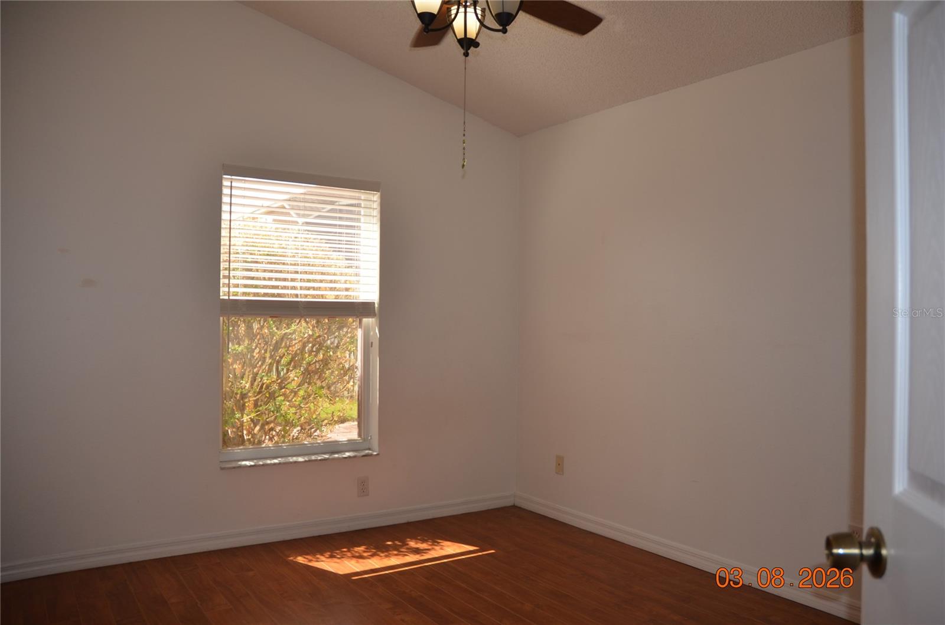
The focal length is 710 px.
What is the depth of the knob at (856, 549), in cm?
94.3
